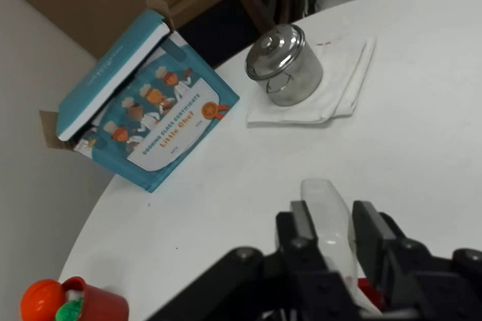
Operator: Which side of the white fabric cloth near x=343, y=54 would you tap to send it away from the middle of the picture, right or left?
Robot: left
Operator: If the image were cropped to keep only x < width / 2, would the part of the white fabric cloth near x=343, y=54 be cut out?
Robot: yes
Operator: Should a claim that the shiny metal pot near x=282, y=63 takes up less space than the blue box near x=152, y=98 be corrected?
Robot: no
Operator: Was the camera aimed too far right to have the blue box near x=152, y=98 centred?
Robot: yes
